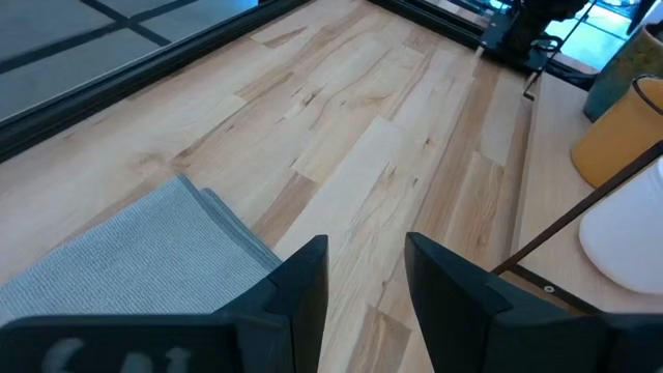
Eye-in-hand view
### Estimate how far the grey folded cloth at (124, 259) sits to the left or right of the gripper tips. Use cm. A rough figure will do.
16 cm left.

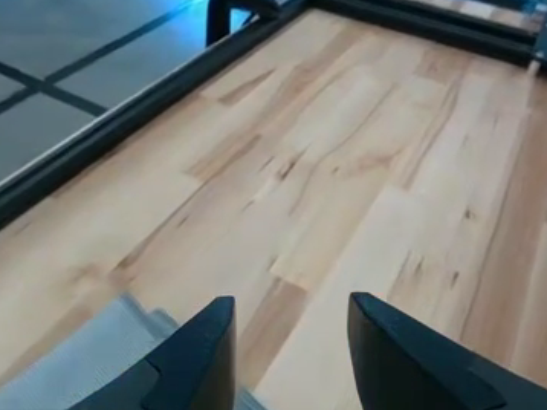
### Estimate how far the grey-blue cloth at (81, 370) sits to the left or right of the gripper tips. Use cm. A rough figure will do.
10 cm left.

